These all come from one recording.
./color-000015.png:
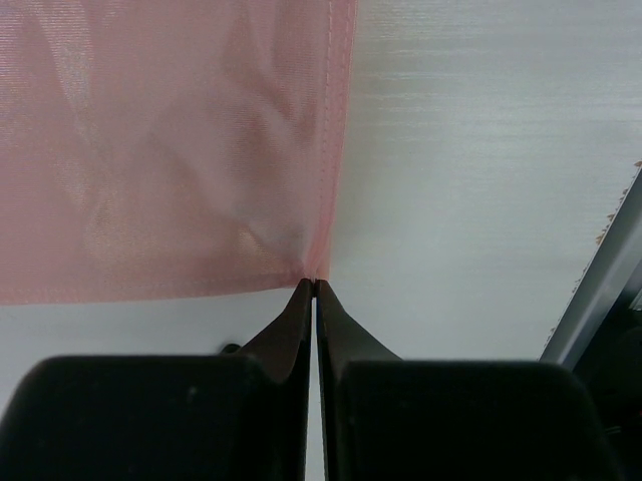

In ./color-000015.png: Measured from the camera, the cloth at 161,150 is 12.5 centimetres away.
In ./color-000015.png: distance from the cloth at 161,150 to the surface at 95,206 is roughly 3.4 centimetres
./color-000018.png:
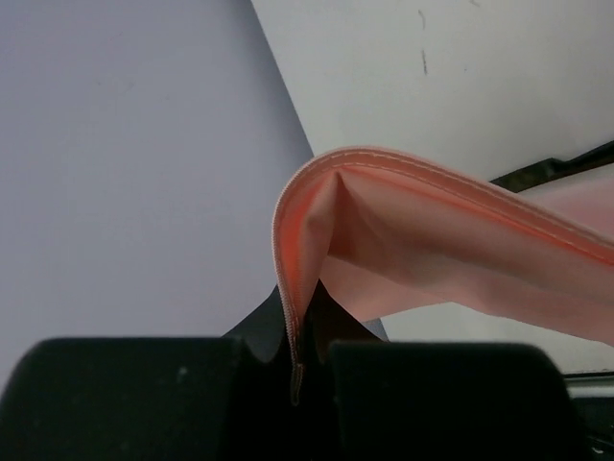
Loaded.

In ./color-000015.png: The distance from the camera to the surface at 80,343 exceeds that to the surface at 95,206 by 4.4 centimetres.
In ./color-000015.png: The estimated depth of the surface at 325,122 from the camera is 12.0 centimetres.
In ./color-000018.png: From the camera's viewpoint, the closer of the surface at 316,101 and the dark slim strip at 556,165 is the dark slim strip at 556,165.
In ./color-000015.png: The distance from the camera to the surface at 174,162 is 12.7 centimetres.
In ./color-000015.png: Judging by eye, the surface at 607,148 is 12.9 centimetres from the camera.
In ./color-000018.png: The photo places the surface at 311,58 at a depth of 49.4 centimetres.
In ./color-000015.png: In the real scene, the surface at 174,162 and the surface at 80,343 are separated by 11.0 centimetres, point to point.
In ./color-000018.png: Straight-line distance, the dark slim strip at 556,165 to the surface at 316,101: 30.1 centimetres.
